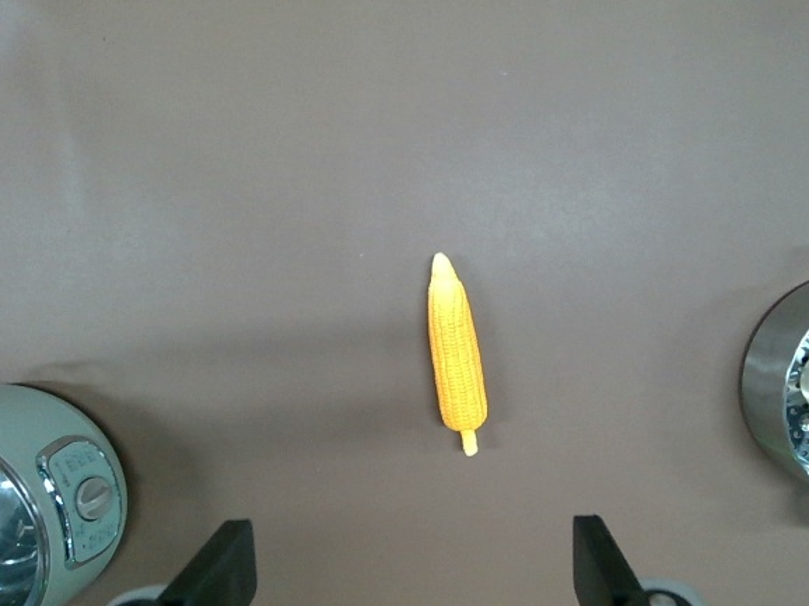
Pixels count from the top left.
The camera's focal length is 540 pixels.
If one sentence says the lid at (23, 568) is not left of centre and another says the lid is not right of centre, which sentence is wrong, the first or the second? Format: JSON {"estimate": "the first"}
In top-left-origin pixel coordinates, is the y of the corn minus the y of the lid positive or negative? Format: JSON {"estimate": "negative"}
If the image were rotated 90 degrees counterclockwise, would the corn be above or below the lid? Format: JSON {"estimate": "above"}
